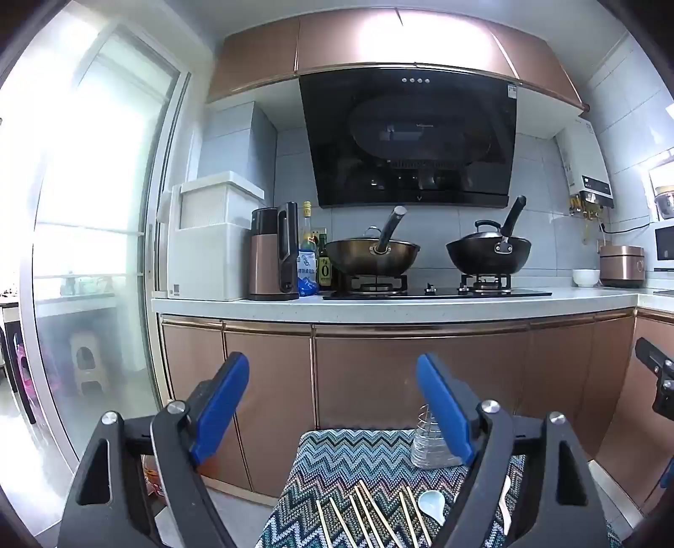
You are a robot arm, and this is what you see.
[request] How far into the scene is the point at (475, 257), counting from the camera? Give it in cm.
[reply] 72.3
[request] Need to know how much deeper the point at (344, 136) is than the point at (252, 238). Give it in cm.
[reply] 19.6
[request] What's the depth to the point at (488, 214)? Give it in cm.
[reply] 104.1
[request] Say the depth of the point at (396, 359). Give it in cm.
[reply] 58.2
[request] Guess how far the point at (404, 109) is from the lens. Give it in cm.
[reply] 75.8
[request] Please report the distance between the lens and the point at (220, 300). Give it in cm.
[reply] 65.6
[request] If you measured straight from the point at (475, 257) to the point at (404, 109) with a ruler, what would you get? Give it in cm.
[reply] 58.1
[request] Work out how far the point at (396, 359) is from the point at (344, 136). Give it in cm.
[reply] 81.7
